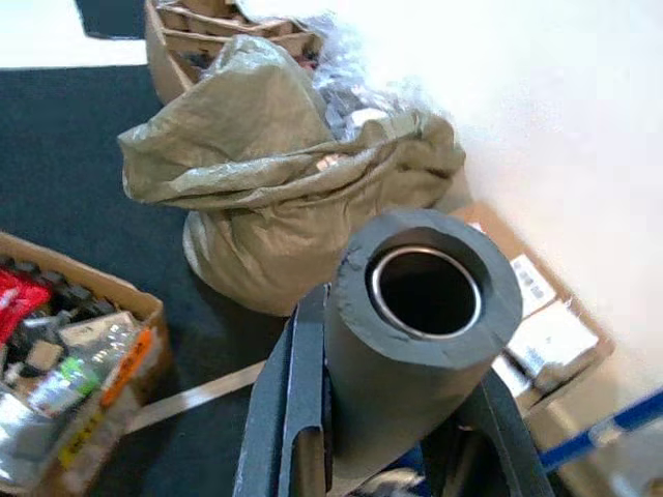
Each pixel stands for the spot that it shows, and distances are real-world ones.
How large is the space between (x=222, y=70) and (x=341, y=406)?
71.5 cm

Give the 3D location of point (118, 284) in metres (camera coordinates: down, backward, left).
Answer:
(0.066, -0.724, 0.375)

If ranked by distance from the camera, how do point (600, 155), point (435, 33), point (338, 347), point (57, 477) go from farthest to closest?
1. point (435, 33)
2. point (600, 155)
3. point (57, 477)
4. point (338, 347)

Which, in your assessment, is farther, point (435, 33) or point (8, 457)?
point (435, 33)

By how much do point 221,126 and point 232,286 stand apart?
0.314m

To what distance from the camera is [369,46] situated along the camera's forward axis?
88.0cm

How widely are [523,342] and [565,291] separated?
13.2cm

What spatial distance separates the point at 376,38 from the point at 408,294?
3.084 ft

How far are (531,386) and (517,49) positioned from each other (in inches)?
23.28

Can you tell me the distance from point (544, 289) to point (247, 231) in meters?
0.567

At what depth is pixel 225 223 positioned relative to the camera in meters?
0.783

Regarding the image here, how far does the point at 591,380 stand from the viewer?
789mm

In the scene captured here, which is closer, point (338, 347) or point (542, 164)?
point (338, 347)

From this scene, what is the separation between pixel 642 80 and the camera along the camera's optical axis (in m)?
0.602

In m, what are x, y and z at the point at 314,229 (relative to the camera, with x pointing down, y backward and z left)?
(-0.030, -0.752, 0.035)

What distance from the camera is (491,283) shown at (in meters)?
0.063

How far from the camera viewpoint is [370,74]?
0.853 m

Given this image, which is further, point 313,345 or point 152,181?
point 152,181

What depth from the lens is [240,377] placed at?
86.1 cm

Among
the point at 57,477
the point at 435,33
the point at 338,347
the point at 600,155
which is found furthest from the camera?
the point at 435,33

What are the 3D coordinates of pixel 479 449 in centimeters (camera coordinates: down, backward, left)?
(3.4, -7.0, -2.4)

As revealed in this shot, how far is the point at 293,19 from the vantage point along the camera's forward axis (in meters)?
0.953

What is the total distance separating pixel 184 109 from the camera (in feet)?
2.220
